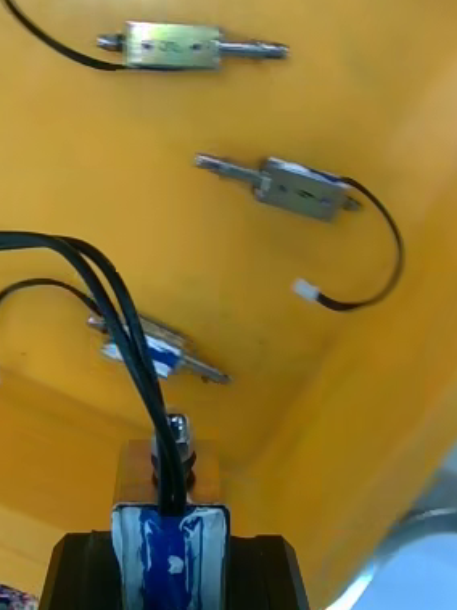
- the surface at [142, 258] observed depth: 9 inches
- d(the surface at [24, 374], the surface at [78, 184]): 3 inches
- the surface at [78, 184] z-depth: 9 inches
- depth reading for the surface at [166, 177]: 9 inches
